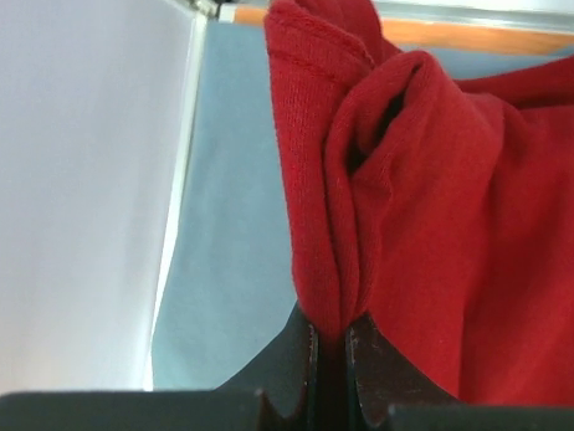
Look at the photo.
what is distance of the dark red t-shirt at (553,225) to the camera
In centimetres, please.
Close to 20.7 centimeters.

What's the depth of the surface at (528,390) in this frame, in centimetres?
Roughly 20.0 centimeters from the viewpoint.

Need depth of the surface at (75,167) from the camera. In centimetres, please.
I'd say 28.0 centimeters.

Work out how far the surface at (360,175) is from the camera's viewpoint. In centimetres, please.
Looks like 12.1 centimeters.

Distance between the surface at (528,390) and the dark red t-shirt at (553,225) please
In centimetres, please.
7.5 centimeters

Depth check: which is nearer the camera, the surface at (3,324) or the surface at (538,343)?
I'd say the surface at (538,343).

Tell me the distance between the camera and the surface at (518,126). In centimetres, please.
I'd say 21.1 centimeters.

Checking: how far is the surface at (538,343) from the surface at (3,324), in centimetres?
approx 26.0 centimeters

